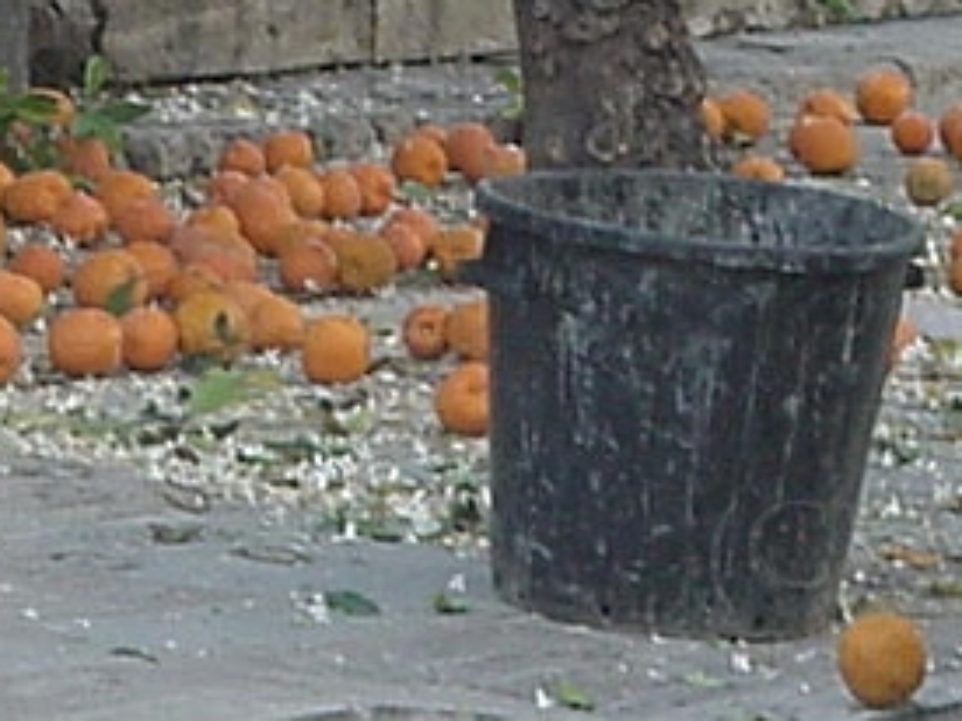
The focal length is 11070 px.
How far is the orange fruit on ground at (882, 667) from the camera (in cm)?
1154.7
